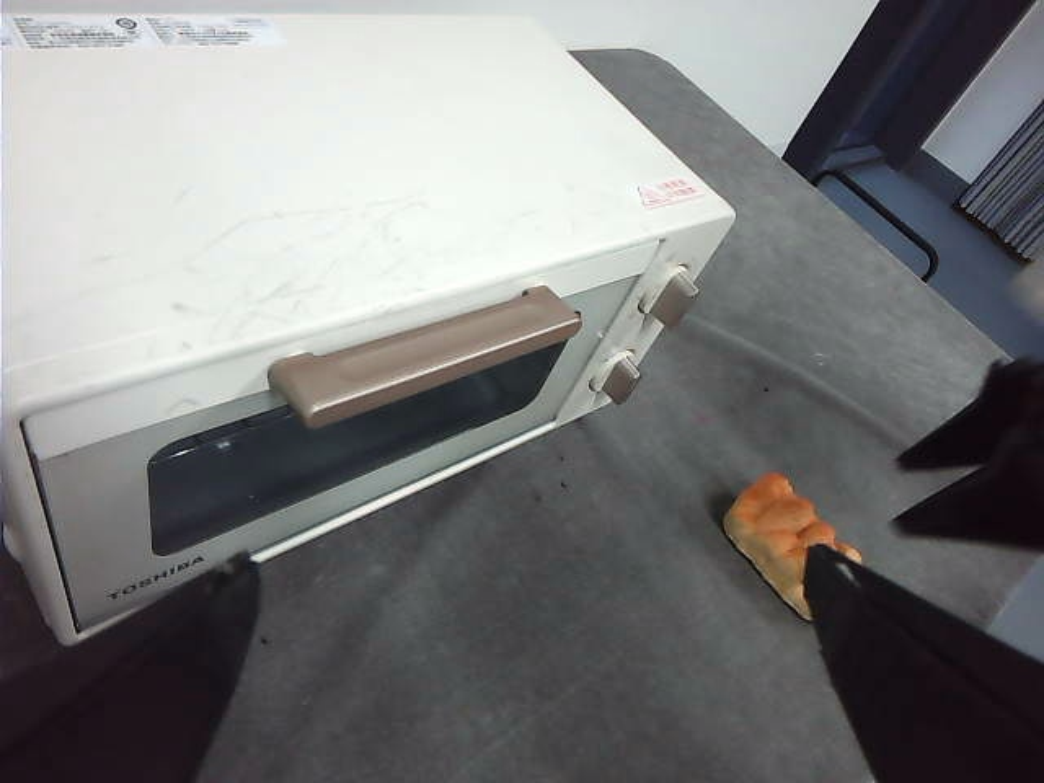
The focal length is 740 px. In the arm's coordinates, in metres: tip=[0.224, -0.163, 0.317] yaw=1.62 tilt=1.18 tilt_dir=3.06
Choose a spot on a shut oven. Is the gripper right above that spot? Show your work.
Shut oven: pixel (328, 196)
Going straight down, the gripper lands: below the picture
Offset right in the picture ≈ -0.068 m
Offset up in the picture ≈ 0.210 m
Picture right, in the arm's axes = (cos(yaw), sin(yaw)) = (cos(1.62), sin(1.62)) = (-0.049, 0.999)
Picture up, in the arm's axes = (-sin(yaw), cos(yaw)) = (-0.999, -0.049)
Move = offset right × picture right + offset up × picture up = -0.068 × (-0.049, 0.999) + 0.210 × (-0.999, -0.049) = (-0.206, -0.078) m
Target = tip + move = (0.224, -0.163) + (-0.206, -0.078) = (0.018, -0.241) m
Length of the move = √((-0.206)² + (-0.078)²) = 0.220 m
Lined up (within 0.02 m)? 0.220 ≥ 0.02, so no
